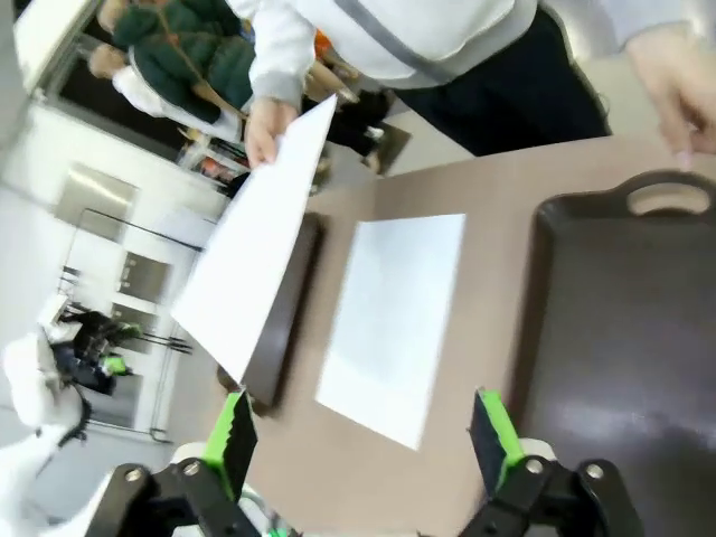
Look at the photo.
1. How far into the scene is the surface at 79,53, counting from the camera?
304.1 centimeters
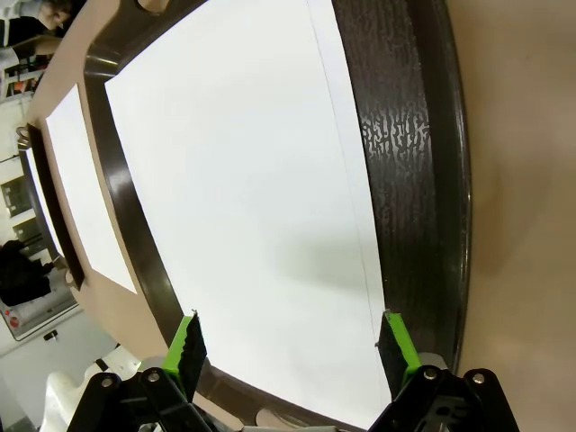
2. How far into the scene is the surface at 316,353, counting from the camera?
21.0 centimeters
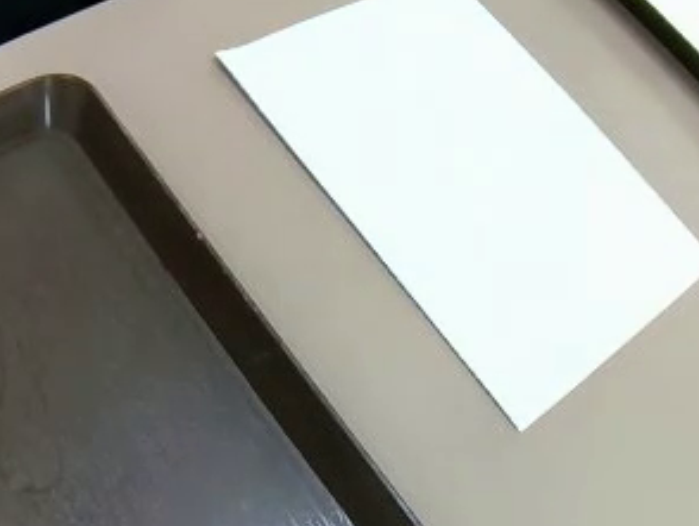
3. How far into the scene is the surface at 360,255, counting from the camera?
49.2 centimeters
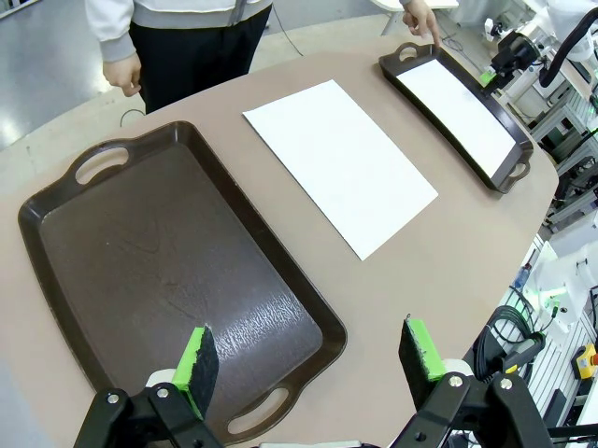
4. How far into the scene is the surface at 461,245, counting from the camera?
53.6 centimeters
